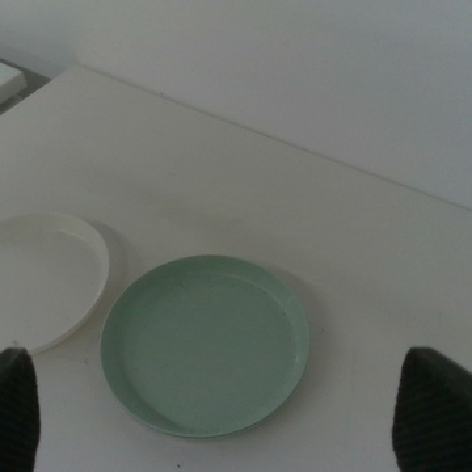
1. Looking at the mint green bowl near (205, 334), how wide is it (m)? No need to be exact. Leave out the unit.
0.18
